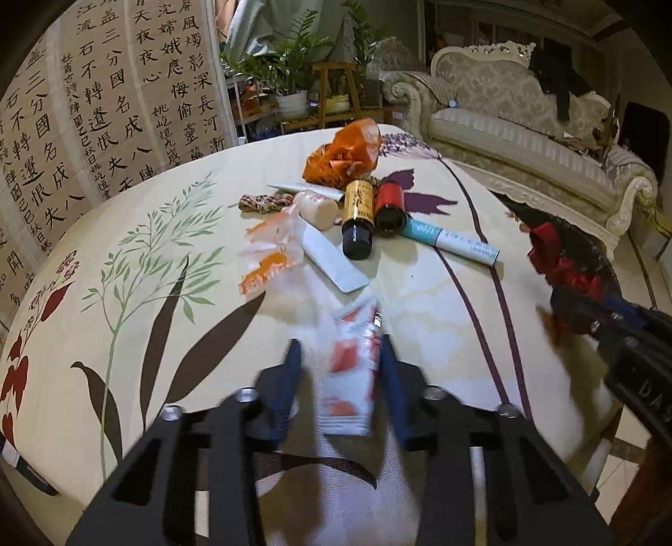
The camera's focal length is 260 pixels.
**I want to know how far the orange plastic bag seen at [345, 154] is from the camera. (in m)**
It's roughly 0.214m from the lens.

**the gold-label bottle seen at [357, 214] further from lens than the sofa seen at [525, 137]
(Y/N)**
N

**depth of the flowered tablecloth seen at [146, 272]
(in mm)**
Depth: 185mm.

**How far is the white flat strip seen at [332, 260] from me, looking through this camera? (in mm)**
That's 164mm.

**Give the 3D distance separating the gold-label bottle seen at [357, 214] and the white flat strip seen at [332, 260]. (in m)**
The distance is about 0.037m.

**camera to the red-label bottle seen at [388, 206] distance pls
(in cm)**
17.0cm or so.

